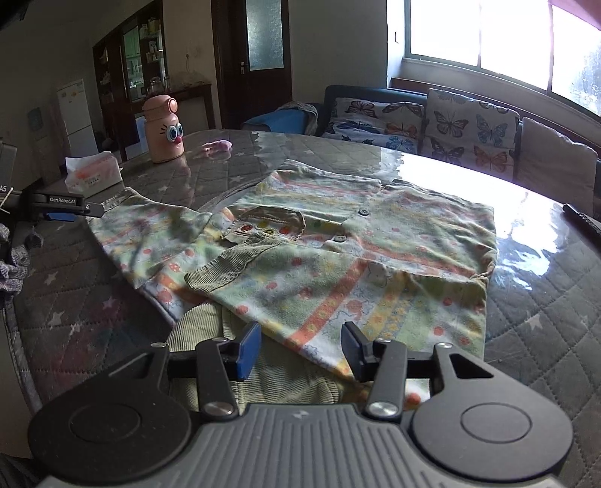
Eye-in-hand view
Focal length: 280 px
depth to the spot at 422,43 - 1.79 m
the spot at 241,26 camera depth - 2.02 m
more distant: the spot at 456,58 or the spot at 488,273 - the spot at 456,58
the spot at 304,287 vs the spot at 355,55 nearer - the spot at 304,287
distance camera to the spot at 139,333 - 0.20 m
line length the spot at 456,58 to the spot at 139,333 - 2.88 m
